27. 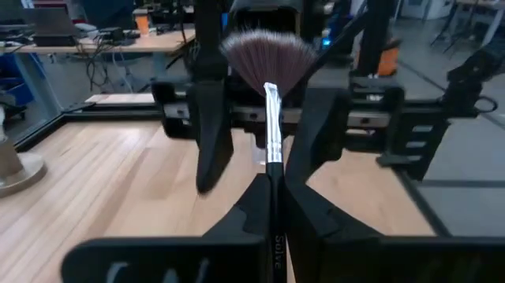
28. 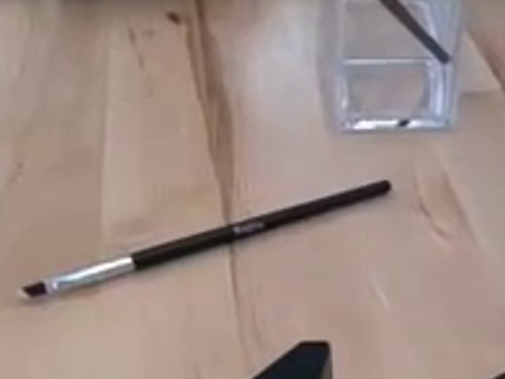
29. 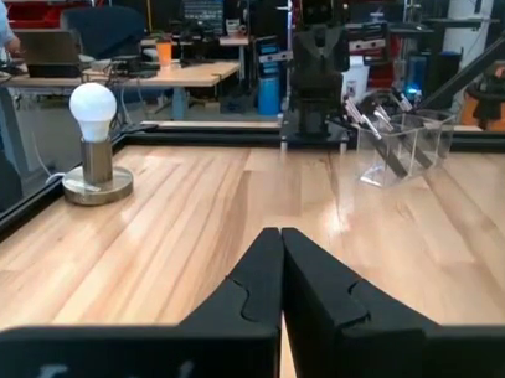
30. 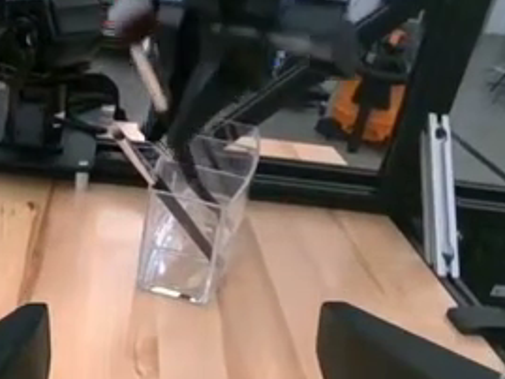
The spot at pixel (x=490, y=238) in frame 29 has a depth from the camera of 45.2 cm.
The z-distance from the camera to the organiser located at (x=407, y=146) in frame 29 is 57.8 cm.
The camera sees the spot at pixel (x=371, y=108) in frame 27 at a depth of 17.3 cm.
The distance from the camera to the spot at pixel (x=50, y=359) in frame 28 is 28.0 cm.
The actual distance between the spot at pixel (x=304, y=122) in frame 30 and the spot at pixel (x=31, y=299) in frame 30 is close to 329.6 cm.
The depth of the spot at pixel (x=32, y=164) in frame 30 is 53.3 cm.
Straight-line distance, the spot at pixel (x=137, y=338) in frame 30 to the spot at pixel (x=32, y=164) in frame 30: 23.4 cm.
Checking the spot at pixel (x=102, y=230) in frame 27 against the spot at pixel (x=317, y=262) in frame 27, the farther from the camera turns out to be the spot at pixel (x=102, y=230) in frame 27.
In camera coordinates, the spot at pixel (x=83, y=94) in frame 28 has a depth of 41.0 cm.
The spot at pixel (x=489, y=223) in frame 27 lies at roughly 135.3 cm from the camera.
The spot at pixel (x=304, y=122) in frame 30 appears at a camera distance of 362.4 cm.
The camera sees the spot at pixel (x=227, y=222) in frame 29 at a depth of 49.2 cm.
